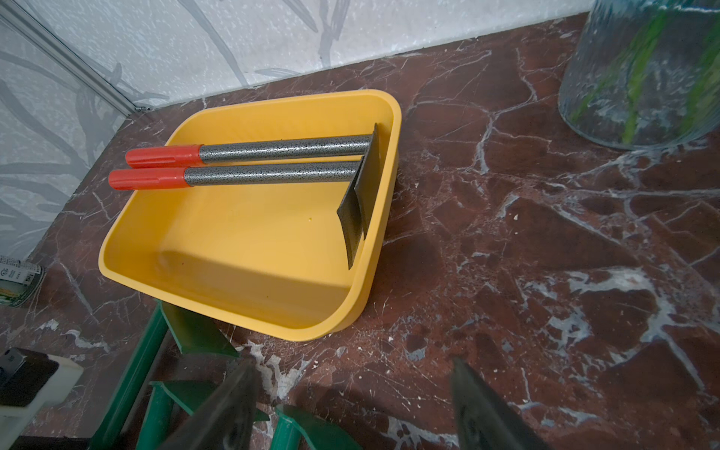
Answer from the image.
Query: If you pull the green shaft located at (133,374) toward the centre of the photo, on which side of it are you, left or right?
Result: right
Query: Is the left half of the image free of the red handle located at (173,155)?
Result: no
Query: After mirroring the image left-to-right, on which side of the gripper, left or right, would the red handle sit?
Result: right
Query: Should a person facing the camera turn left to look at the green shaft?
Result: no
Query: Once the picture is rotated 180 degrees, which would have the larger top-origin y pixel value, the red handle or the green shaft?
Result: the red handle
